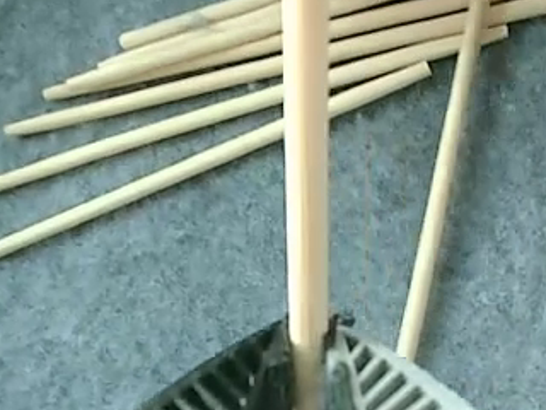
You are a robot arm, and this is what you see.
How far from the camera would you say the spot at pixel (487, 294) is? From the viewpoint of this photo, the spot at pixel (487, 294) is 217 millimeters away.
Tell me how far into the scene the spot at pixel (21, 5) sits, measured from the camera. The distance from the camera to the spot at pixel (21, 5) is 300 millimeters.
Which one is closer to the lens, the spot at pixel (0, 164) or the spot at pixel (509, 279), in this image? Looking at the spot at pixel (0, 164) and the spot at pixel (509, 279), the camera sits closer to the spot at pixel (509, 279).
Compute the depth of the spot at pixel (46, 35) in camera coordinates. The spot at pixel (46, 35) lies at roughly 293 millimeters from the camera.
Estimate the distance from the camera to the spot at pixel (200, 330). From where the picture was taken, the spot at pixel (200, 330) is about 253 millimeters away.
